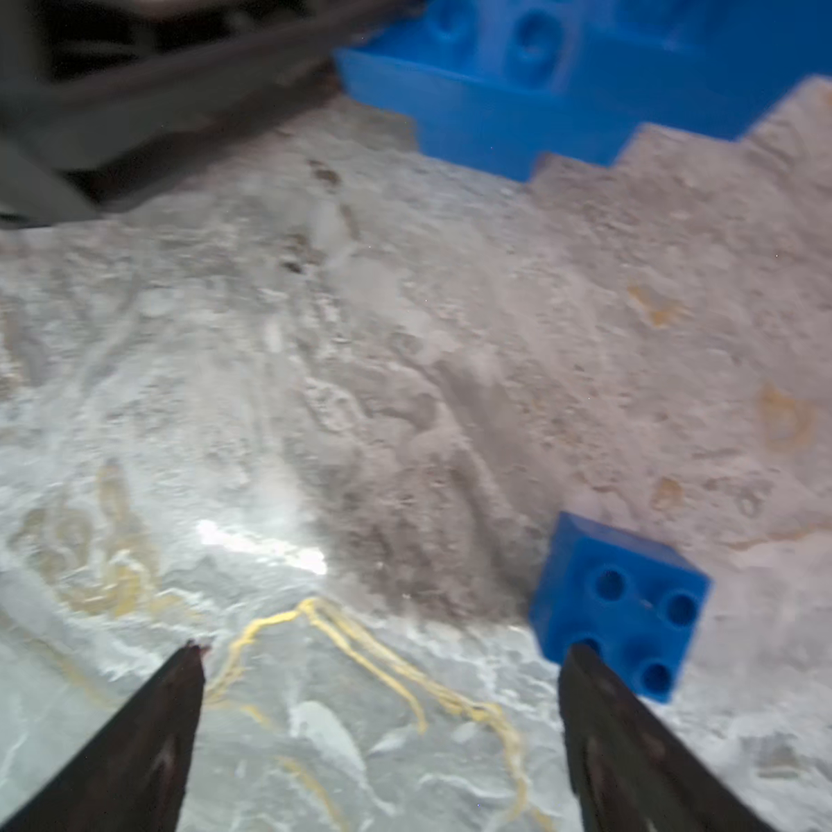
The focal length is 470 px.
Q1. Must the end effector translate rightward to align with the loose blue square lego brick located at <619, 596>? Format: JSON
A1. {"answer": true}

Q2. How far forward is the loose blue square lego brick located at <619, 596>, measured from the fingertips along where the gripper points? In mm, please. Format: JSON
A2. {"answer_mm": 18}

